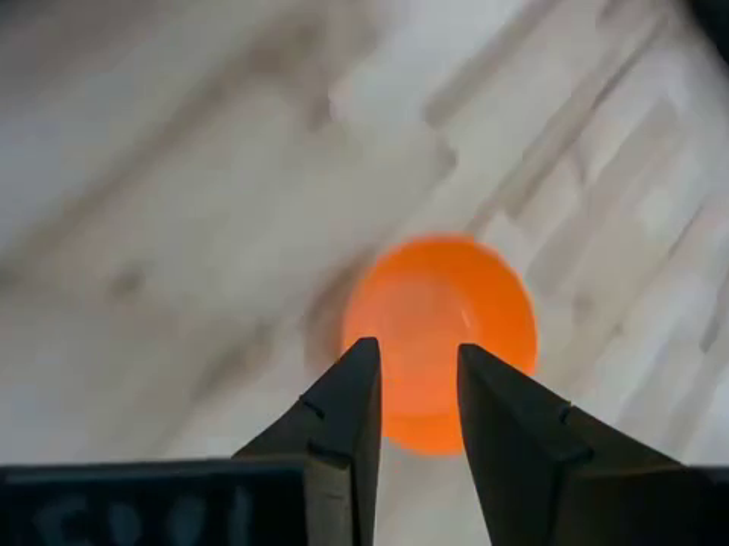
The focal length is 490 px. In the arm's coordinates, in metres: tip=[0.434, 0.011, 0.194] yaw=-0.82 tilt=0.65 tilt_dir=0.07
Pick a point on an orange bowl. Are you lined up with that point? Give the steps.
Orange bowl: at (439, 298)
Going straight down, the gripper lands at: (259, 354)
Offset right in the image ≈ 0.112 m
Offset up in the image ≈ 0.035 m
Image right, in the arm's axes = (cos(yaw), sin(yaw)) = (cos(-0.82), sin(-0.82)) = (0.682, -0.731)
Image up, in the arm's axes = (-sin(yaw), cos(yaw)) = (0.731, 0.682)
Move = offset right × image right + offset up × image up = 0.112 × (0.682, -0.731) + 0.035 × (0.731, 0.682) = (0.102, -0.058) m
Target = tip + move = (0.434, 0.011) + (0.102, -0.058) = (0.536, -0.047) m
Length of the move = √(0.102² + (-0.058)²) = 0.117 m
Lined up (within 0.02 m)? 0.117 ≥ 0.02, so no
